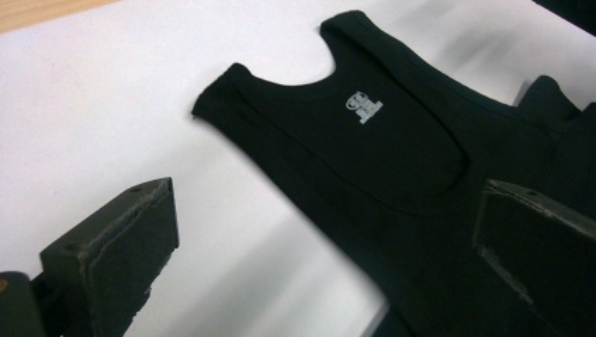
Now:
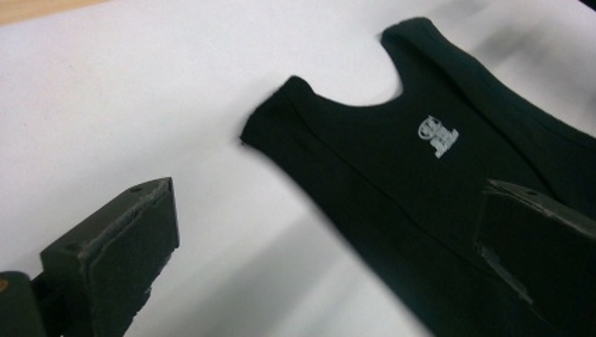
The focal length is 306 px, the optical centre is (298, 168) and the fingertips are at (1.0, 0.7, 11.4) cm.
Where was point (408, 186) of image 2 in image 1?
[333, 146]
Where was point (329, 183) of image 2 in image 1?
[265, 145]
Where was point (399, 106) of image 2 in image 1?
[330, 84]
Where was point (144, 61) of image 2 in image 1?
[113, 57]
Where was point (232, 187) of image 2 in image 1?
[186, 151]
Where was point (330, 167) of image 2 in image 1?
[266, 133]
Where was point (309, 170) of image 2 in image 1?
[249, 136]
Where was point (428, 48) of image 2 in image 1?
[358, 36]
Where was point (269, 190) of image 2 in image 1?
[217, 153]
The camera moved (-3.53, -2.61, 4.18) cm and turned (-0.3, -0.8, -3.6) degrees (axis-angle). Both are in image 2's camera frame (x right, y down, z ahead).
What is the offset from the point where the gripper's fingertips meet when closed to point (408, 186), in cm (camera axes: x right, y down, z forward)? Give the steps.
Same point in image 1: (333, 146)
Lens distortion: small
Corrected for the turn = (333, 146) rotated by (0.3, 0.8, 3.6) degrees = (339, 147)
Disparity in x = 339 − 408 = -69 px
Pixels from centre = 339 − 298 = 41 px
Depth = (focal length × move right − pixels from centre × move ahead) / disparity = (306 × (-3.53) − 41 × 4.18) / (-69) = (-1080.18 − 171.38) / (-69) = -1251.56 / (-69) = 18.1 cm
Right of the camera = (x − centre x) × depth / focal length = (408 − 298) × 18.1 / 306 = 6.5 cm
Down from the camera = (y − centre y) × depth / focal length = (186 − 168) × 18.1 / 306 = 1.1 cm
From the fingertips = (right, down, depth) − fingertips = (6.5, 1.1, 18.1) − (1.0, 0.7, 11.4) = (5.5, 0.4, 6.7) cm
Between the fingers? no
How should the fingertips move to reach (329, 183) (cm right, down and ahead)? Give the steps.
Same point in image 1: (265, 145)
Lens distortion: small
Corrected for the turn = (265, 145) rotated by (0.3, 0.8, 3.6) degrees = (271, 142)
Disparity in x = 271 − 329 = -58 px
Pixels from centre = 271 − 298 = -27 px
Depth = (focal length × move right − pixels from centre × move ahead) / disparity = (306 × (-3.53) − (-27) × 4.18) / (-58) = (-1080.18 − (-112.86)) / (-58) = -967.32 / (-58) = 16.7 cm
Right of the camera = (x − centre x) × depth / focal length = (329 − 298) × 16.7 / 306 = 1.7 cm
Down from the camera = (y − centre y) × depth / focal length = (183 − 168) × 16.7 / 306 = 0.8 cm
From the fingertips = (right, down, depth) − fingertips = (1.7, 0.8, 16.7) − (1.0, 0.7, 11.4) = (0.7, 0.1, 5.3) cm
Between the fingers? no
